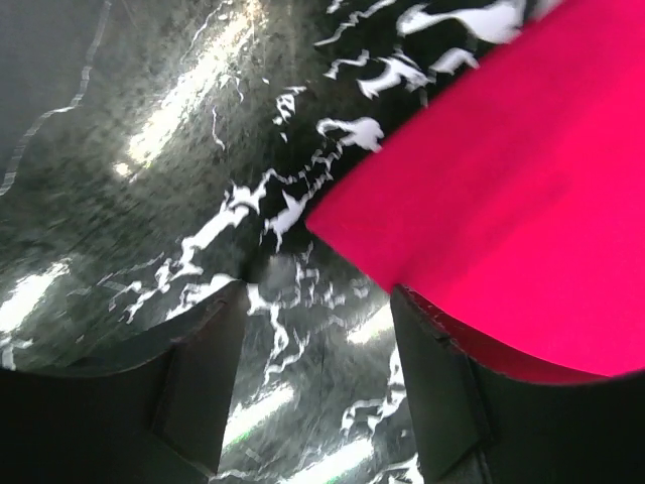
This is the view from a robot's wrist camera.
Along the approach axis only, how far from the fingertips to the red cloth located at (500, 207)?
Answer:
0.016 meters
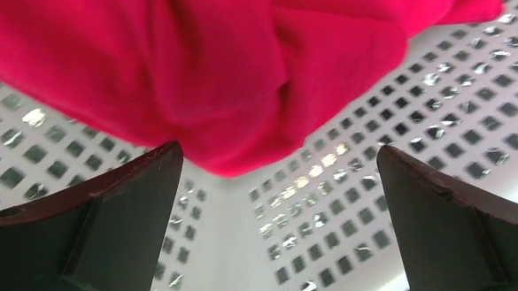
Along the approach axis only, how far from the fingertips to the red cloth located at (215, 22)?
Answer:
0.006 meters
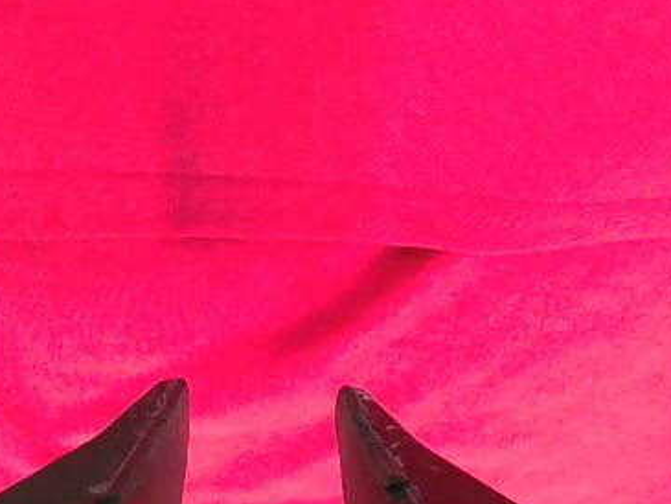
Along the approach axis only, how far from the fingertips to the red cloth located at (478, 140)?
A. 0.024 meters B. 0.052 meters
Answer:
B
